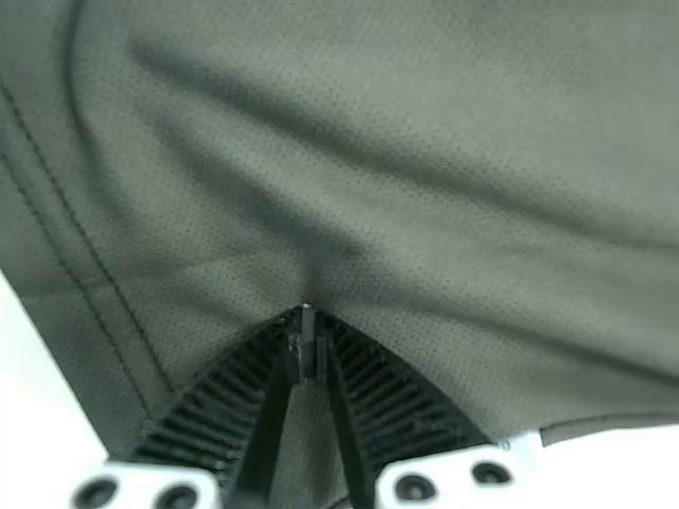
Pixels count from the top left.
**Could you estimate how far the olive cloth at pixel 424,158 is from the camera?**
Looks like 11.3 centimetres.

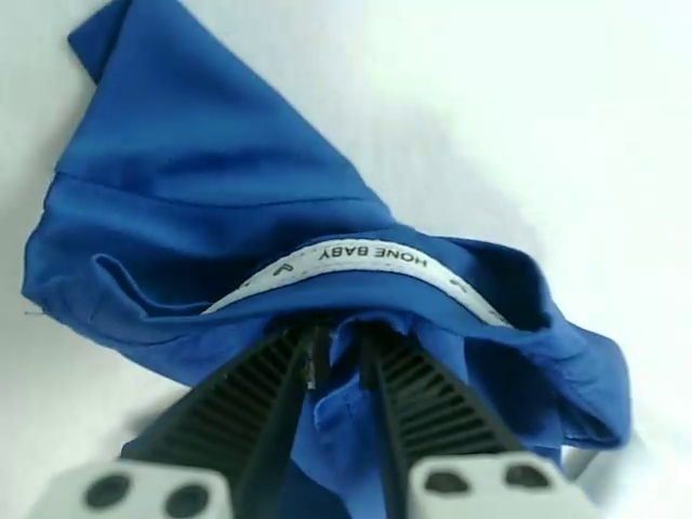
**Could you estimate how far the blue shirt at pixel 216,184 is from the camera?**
Looks like 14.7 centimetres.

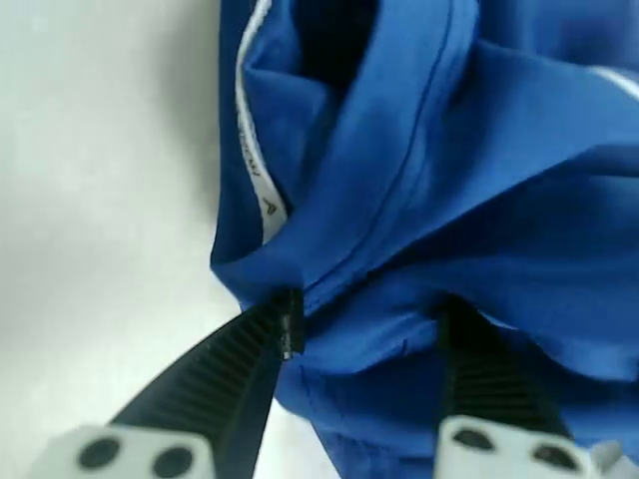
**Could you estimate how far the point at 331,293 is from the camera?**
Looks like 13.0 centimetres.

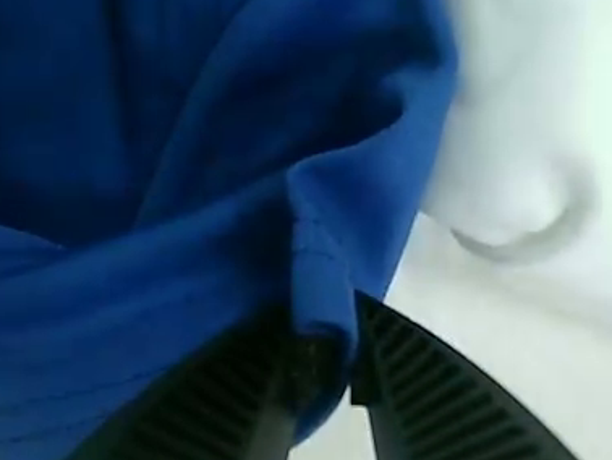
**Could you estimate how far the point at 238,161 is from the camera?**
Looks like 13.8 centimetres.

